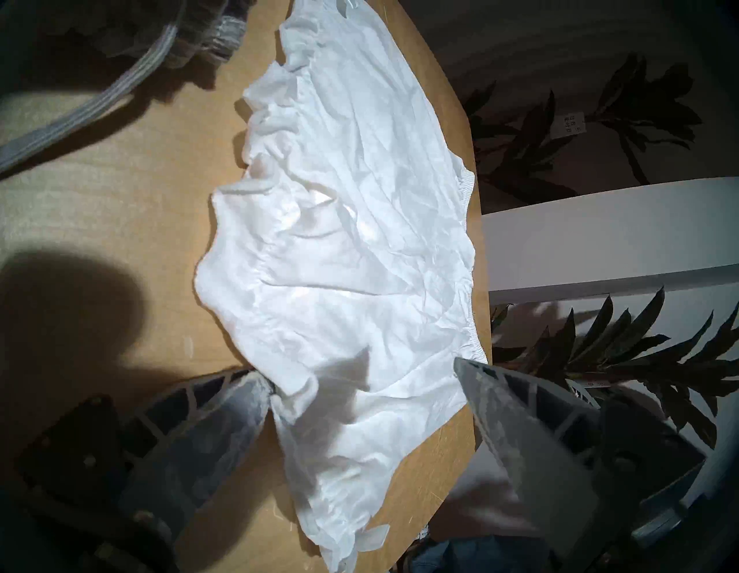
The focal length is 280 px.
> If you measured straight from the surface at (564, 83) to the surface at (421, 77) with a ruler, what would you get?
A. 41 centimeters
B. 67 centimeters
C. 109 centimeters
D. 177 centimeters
C
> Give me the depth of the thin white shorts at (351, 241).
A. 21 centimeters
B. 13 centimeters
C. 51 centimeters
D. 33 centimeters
B
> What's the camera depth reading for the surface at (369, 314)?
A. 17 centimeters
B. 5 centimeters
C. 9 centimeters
A
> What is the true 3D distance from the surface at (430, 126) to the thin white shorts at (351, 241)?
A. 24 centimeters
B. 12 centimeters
A
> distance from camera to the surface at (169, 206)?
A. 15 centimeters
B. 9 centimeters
B
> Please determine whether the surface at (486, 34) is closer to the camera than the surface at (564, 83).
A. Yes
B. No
A
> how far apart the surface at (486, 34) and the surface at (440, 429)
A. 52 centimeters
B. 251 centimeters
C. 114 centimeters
C
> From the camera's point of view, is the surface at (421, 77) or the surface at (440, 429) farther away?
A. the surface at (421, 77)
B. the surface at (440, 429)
A
